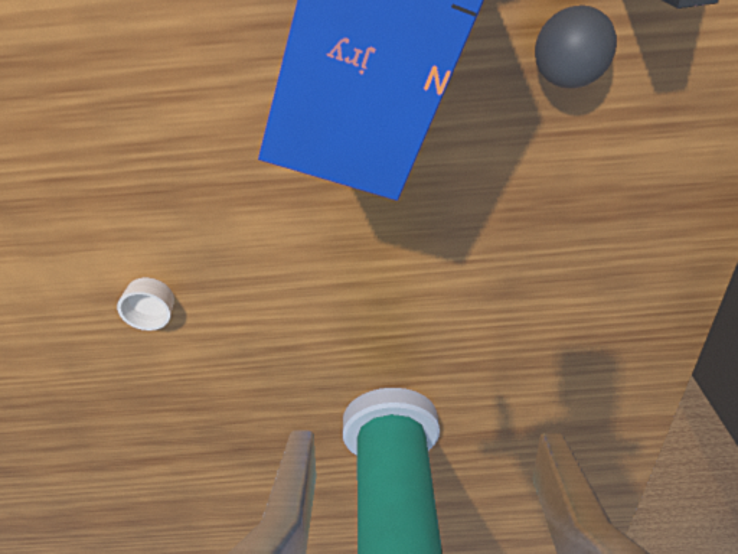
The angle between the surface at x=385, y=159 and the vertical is 90 deg.
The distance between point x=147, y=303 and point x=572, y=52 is 34.0 cm.
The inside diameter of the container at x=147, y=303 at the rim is 3.3 cm.
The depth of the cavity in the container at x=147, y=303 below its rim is 1.4 cm.
